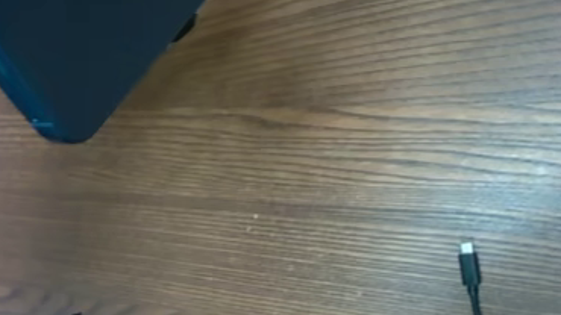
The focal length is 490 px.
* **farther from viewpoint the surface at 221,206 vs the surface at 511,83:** The surface at 221,206
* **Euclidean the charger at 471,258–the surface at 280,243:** 13.9 cm
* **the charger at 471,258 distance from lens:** 30.3 cm
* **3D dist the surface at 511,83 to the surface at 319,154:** 14.4 cm
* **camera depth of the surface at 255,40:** 40.6 cm
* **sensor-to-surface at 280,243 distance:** 37.0 cm
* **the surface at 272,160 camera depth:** 38.4 cm
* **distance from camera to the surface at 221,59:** 41.9 cm
